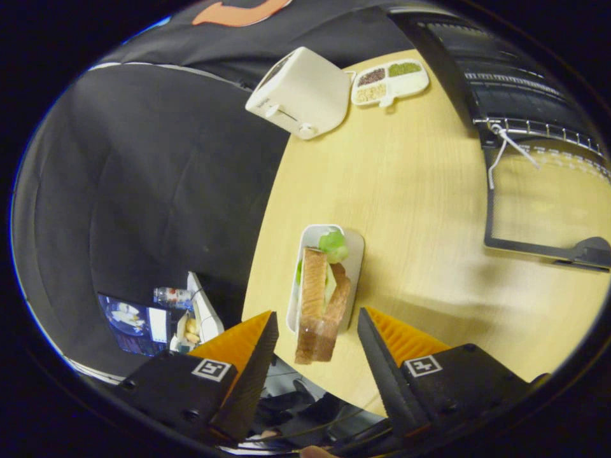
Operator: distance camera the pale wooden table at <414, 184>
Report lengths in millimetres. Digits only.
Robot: 214
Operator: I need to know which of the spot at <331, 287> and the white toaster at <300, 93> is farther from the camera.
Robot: white toaster at <300, 93>
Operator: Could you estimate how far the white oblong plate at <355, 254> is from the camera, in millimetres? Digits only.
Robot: 231
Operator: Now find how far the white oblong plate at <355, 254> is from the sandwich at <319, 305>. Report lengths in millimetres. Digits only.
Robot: 108
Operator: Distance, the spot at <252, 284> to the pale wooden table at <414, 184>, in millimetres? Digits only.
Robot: 371
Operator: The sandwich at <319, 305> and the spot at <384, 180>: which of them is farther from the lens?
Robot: spot at <384, 180>
